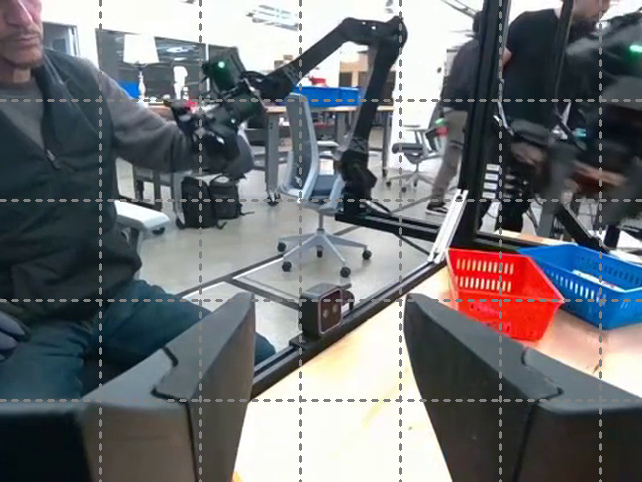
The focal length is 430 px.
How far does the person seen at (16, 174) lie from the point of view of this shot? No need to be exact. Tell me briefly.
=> Maybe 68 centimetres.
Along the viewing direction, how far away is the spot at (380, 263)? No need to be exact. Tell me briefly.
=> Roughly 310 centimetres from the viewpoint.
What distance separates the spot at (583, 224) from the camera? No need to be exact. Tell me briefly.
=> Maybe 72 centimetres.
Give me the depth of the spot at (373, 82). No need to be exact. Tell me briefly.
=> It's about 85 centimetres away.
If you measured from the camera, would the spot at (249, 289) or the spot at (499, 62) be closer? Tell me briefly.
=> That's the spot at (499, 62).
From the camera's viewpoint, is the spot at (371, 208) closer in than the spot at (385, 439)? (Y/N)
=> N
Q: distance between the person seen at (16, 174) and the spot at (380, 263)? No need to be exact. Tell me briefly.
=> About 260 centimetres apart.
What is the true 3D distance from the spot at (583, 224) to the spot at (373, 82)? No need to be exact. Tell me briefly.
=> Estimated: 45 centimetres.
